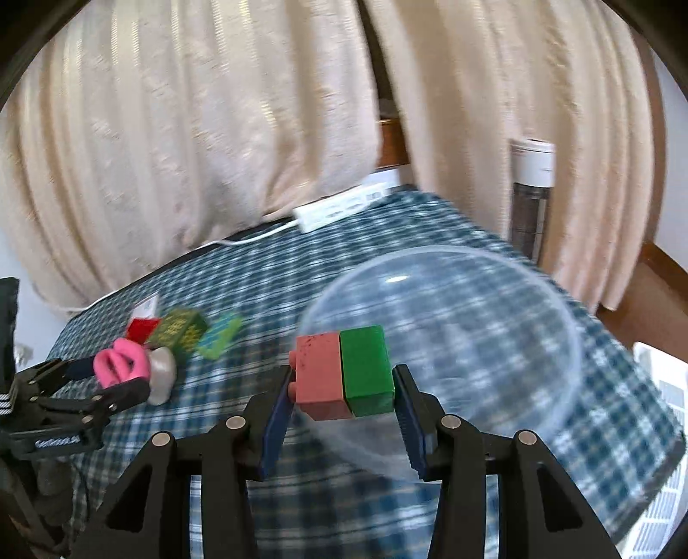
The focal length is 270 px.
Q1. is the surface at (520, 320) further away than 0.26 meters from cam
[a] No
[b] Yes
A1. a

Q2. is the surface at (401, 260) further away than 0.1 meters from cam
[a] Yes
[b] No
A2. a

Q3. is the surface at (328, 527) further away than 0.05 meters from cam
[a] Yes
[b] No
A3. a

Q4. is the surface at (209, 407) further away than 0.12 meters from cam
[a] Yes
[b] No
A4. a

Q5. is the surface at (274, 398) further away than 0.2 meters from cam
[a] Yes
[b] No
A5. b

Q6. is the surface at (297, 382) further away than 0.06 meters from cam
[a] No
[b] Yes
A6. b

